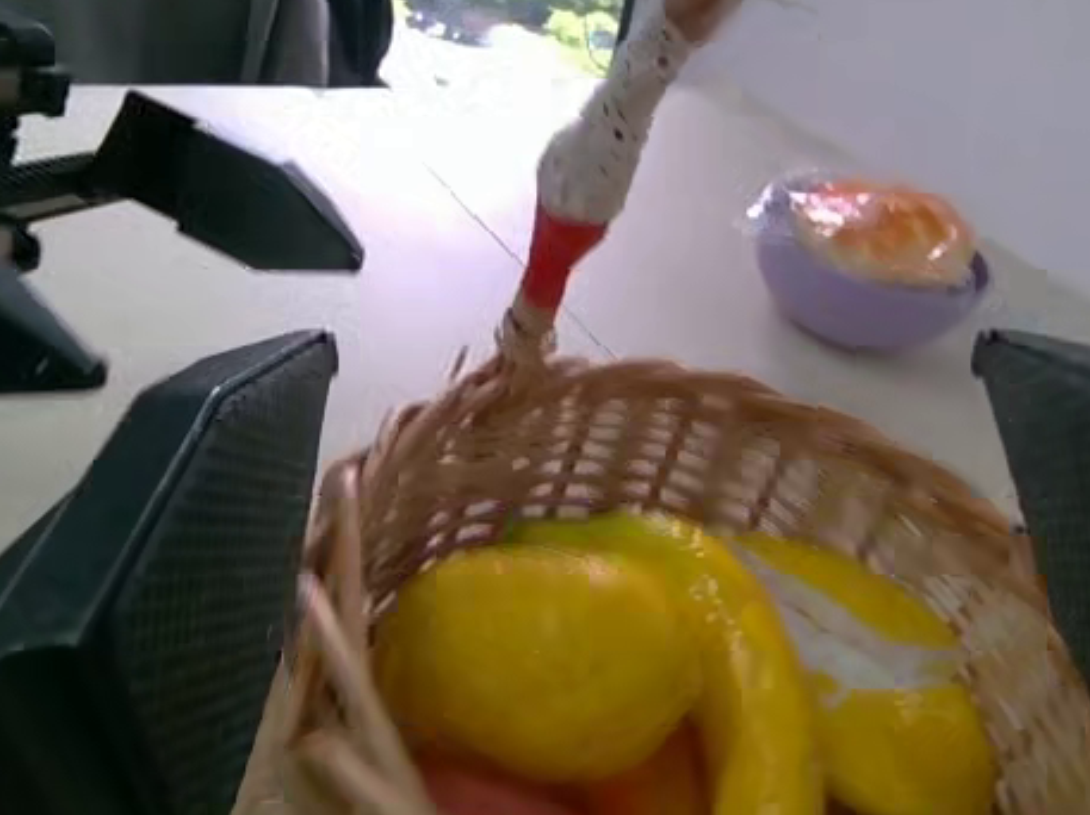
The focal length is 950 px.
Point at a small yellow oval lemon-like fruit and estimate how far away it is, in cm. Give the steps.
Position in the image: (545, 663)
Opposite edges: (521, 775), (551, 551)
Apparent size = sqrt((551 - 521)^2 + (775 - 551)^2) = 226 px
True size: about 4.7 cm
Distance from the camera = focal length * true size / apparent size = 950 * 4.7 / 226 = 19.8 cm
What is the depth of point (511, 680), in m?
0.196
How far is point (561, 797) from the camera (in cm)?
20.2
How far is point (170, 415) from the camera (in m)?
0.071
